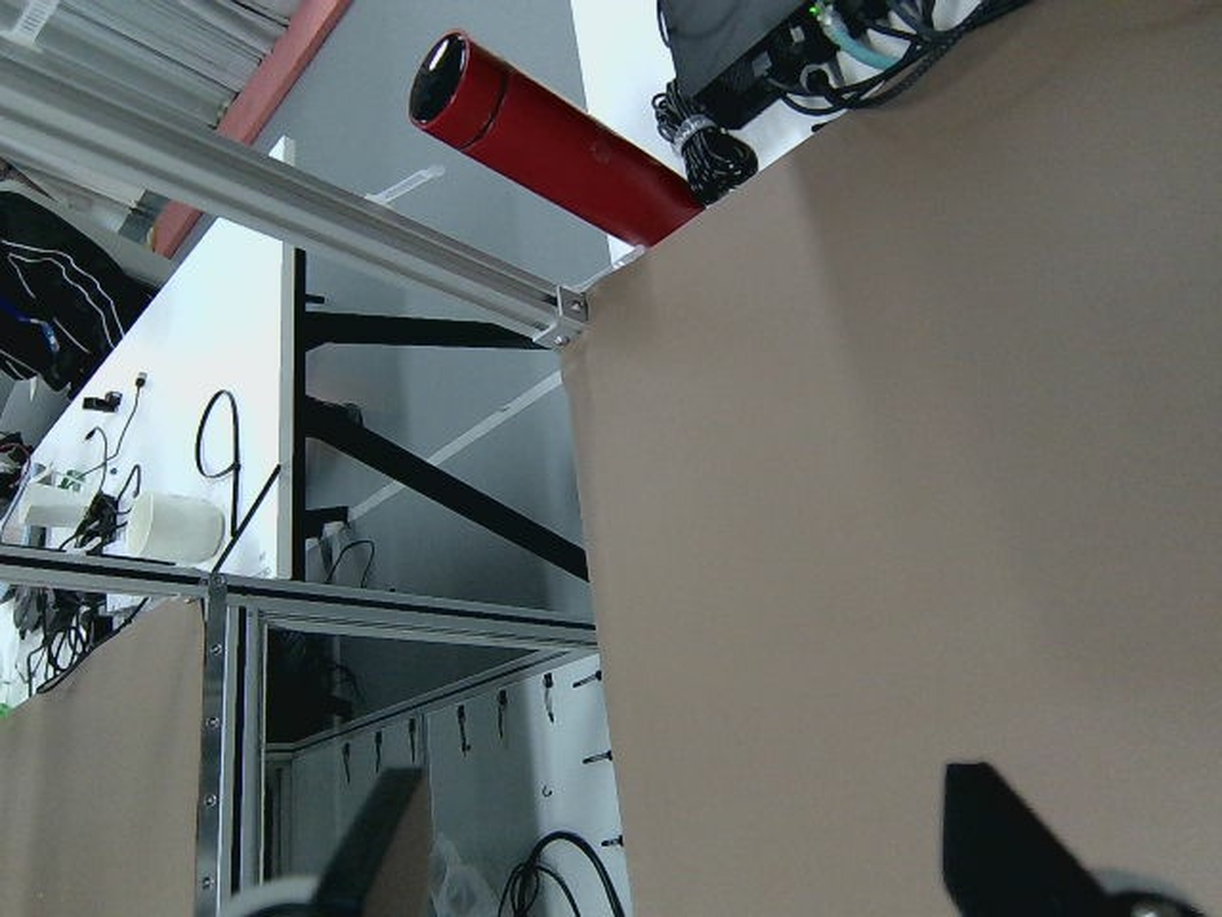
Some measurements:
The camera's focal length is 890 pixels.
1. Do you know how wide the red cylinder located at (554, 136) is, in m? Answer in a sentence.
A gripper closing on the red cylinder located at (554, 136) needs an opening of about 0.065 m.
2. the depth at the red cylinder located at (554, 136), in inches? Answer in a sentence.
The red cylinder located at (554, 136) appears at a camera distance of 24.0 in.
